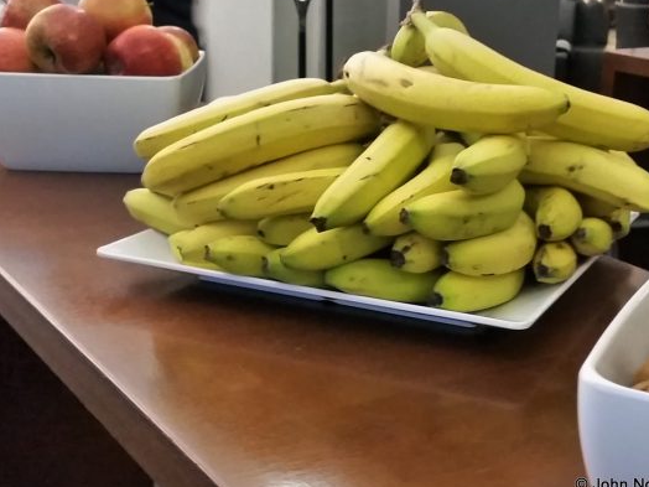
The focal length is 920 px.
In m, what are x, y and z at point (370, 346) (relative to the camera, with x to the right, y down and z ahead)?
(0.03, 0.07, 0.63)

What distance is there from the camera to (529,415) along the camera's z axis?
540mm

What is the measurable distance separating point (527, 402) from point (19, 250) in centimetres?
49

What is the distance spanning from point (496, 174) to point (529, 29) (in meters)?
2.28

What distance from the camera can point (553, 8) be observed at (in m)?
2.77

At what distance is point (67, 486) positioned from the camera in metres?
1.46

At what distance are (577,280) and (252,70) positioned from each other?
1.32m

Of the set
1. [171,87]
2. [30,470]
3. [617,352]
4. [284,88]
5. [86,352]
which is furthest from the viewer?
[30,470]

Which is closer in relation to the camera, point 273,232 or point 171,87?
point 273,232

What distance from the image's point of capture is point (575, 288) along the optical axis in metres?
0.74

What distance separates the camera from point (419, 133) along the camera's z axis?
2.25 ft

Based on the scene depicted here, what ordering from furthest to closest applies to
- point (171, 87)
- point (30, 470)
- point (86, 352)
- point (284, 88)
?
point (30, 470), point (171, 87), point (284, 88), point (86, 352)

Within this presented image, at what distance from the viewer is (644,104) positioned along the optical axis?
2438mm

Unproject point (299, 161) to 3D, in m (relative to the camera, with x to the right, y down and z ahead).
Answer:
(-0.02, -0.06, 0.71)

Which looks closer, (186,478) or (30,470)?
(186,478)

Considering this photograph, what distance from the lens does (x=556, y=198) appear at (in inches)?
26.1

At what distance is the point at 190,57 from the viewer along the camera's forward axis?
1.11 m

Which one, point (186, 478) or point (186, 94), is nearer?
point (186, 478)

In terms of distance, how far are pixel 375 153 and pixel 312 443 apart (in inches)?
9.3

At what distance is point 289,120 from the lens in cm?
71

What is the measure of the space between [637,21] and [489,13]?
1.17 meters

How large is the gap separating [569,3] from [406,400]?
3.52 metres

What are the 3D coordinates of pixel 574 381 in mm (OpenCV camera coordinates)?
(160, 88, 584)
